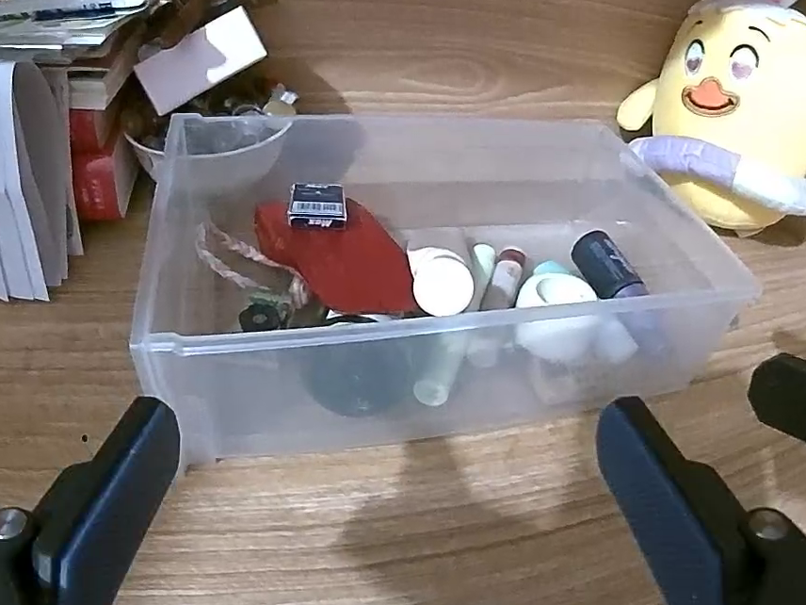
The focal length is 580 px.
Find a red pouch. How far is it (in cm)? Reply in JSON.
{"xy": [333, 256], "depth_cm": 25.1}
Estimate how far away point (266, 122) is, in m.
0.29
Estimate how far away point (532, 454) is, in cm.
23.4
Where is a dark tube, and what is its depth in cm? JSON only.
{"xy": [611, 266], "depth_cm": 30.4}
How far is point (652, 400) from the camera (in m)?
0.26
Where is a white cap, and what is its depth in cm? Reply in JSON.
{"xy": [442, 285], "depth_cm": 20.4}
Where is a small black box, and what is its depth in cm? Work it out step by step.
Pixel: (319, 206)
Opposite edges: (289, 204), (347, 207)
Size in pixels = √((347 − 289)² + (207 − 204)²) = 58 px
True size ≈ 2.9 cm
Depth = focal length × true size ÷ size in pixels = 580 × 2.9 ÷ 58 = 29.0 cm
